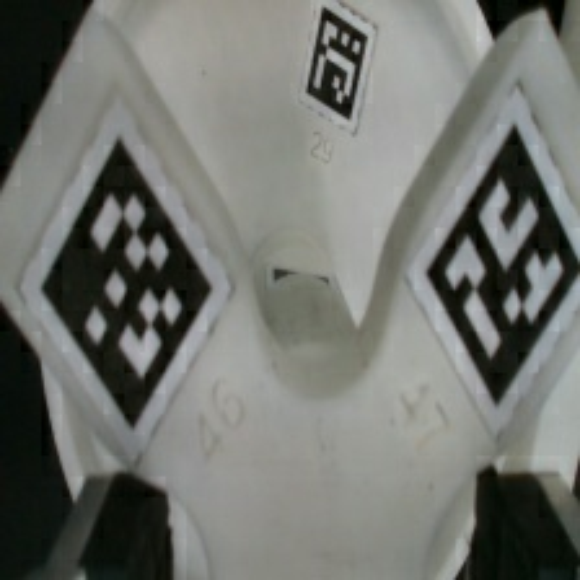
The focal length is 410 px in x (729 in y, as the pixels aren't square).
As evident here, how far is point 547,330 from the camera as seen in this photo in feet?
0.239

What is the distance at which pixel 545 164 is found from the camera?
0.228 feet

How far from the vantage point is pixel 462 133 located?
6.8 centimetres

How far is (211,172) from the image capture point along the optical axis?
0.571 ft

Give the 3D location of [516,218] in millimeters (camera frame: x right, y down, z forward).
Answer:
(38, -6, 70)

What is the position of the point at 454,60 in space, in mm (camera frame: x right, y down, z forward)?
(67, -53, 171)

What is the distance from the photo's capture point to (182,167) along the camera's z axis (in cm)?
6.1

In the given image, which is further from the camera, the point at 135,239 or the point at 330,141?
the point at 330,141

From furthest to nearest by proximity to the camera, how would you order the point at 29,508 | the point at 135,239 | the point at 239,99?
the point at 29,508 → the point at 239,99 → the point at 135,239

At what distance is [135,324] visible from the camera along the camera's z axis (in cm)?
6.3

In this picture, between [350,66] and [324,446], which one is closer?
[324,446]

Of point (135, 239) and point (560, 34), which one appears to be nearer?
point (135, 239)

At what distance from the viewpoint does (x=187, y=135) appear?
17.2 cm

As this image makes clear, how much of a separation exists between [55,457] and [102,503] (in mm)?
144

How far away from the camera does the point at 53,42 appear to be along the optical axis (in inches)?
6.60

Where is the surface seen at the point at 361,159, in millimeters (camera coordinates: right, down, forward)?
(29, -31, 178)

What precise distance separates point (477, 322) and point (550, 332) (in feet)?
0.047

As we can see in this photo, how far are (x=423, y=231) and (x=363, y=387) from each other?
0.055ft

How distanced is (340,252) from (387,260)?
0.112 metres

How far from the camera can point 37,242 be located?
0.204 feet

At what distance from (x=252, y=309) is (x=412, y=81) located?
0.132 meters

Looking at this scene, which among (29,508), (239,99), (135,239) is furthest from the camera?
(29,508)

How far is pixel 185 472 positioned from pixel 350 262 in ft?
0.414
